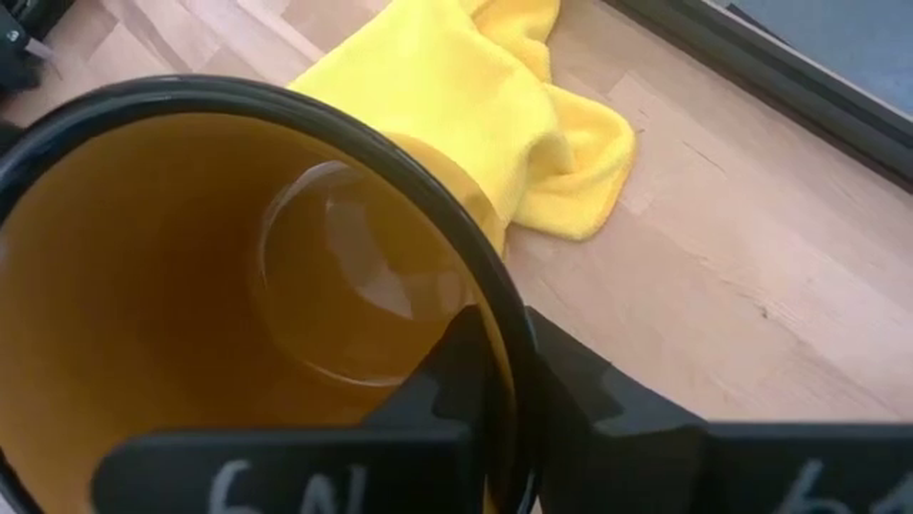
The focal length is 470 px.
**Question:** Is the robot's tool lined up with the yellow cloth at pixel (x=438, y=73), allowing 5 centimeters of error?
[A] No
[B] Yes
**Answer:** A

**Question:** Is the amber mug positioned less than 6 centimeters from the arm's fingertips?
[A] No
[B] Yes
**Answer:** A

**Question:** Along the gripper's axis, how far is the yellow cloth ahead of the jaws?
[A] 125.9 centimeters
[B] 40.8 centimeters
[C] 23.2 centimeters
[D] 71.7 centimeters
**Answer:** C

